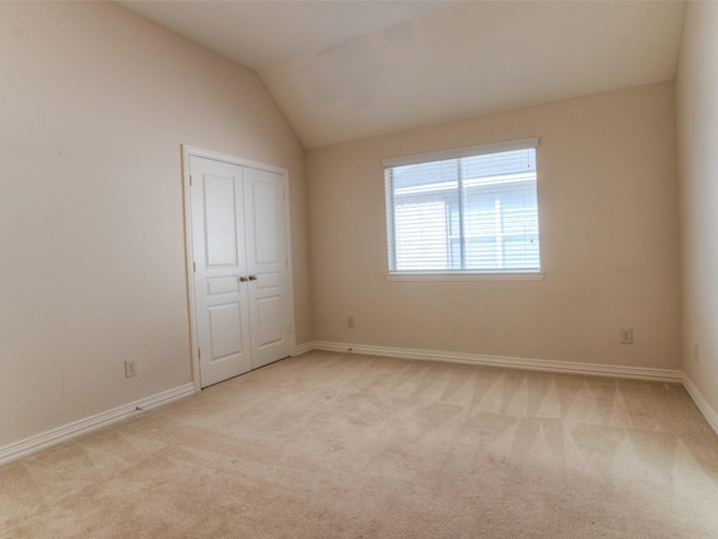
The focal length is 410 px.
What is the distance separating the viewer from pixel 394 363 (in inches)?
165

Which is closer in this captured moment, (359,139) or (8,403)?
(8,403)

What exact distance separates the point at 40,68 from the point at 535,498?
3630 millimetres

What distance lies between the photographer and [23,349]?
236 cm

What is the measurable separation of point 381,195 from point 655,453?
126 inches

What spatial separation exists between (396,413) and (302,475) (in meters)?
0.96

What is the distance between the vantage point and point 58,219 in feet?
8.34

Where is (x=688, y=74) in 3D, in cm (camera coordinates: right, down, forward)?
(227, -134, 286)

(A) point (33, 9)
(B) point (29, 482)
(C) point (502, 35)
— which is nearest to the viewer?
(B) point (29, 482)

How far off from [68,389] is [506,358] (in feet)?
11.6

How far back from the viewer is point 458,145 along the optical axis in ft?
13.4

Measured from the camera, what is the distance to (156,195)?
317 centimetres

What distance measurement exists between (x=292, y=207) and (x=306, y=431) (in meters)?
2.79

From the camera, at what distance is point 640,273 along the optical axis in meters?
3.42

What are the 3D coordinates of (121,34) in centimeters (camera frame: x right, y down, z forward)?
(-175, -172, 294)

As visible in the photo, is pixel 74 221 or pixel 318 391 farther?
pixel 318 391

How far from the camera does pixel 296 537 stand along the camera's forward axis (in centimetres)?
159

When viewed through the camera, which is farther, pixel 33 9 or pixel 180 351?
pixel 180 351

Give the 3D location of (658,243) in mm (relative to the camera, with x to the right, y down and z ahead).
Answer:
(2421, -210, 3358)

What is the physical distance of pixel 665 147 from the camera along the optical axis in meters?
3.30

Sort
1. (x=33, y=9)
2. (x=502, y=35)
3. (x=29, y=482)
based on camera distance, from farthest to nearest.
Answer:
(x=502, y=35), (x=33, y=9), (x=29, y=482)

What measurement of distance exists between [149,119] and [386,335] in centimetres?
307

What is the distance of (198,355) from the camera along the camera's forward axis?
3466mm
